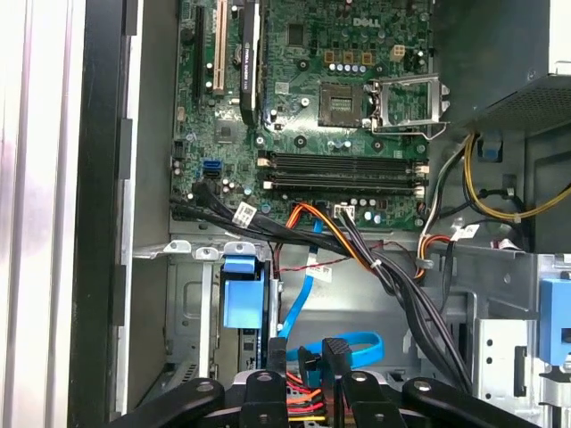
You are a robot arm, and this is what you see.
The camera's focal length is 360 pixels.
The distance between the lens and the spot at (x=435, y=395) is 10.5 centimetres.
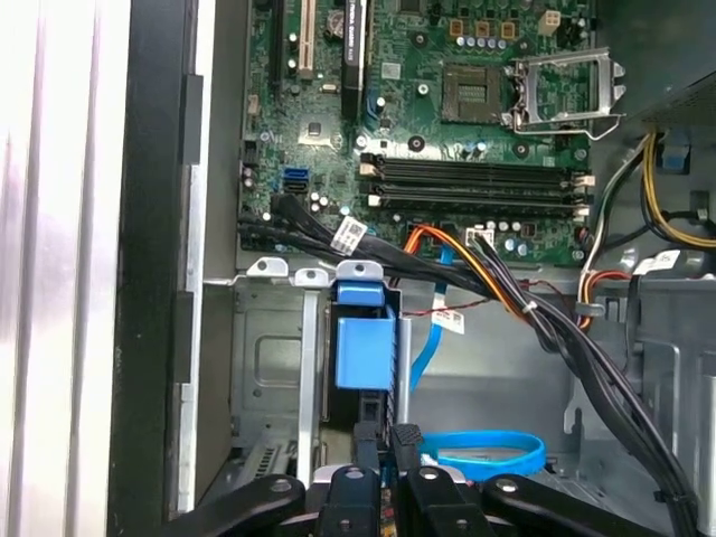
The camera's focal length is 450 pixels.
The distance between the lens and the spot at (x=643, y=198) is 29.5 centimetres.
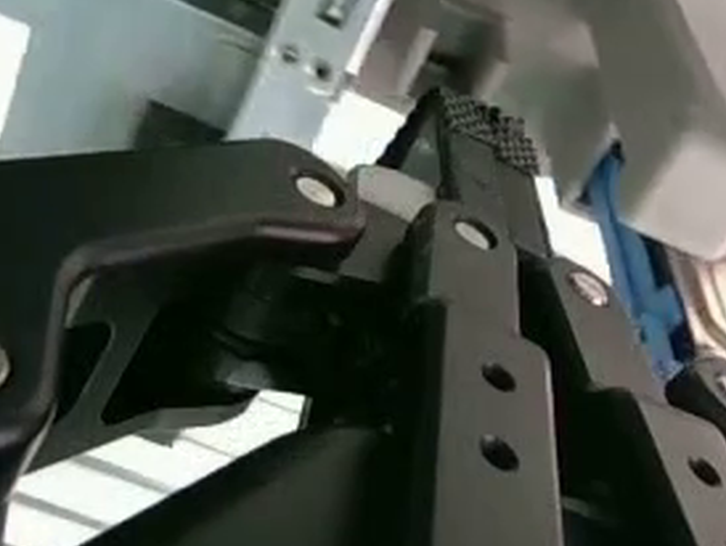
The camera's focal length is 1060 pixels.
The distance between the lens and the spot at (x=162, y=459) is 50.5 centimetres.
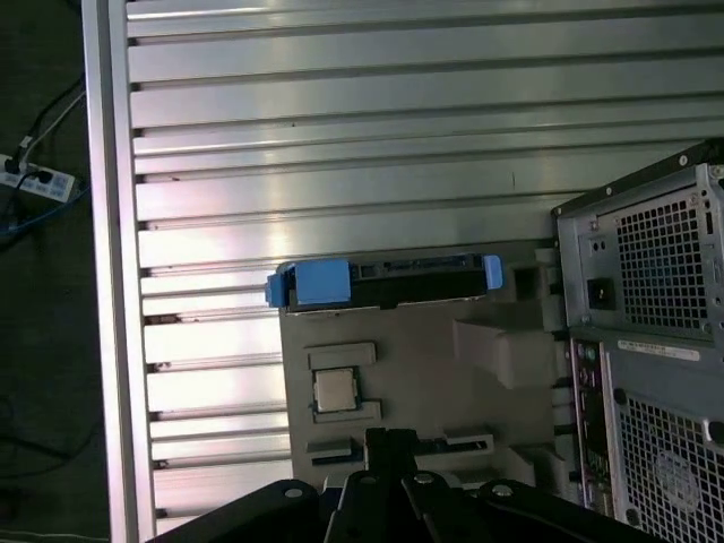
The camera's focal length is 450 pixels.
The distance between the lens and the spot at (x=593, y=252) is 35.2 centimetres.
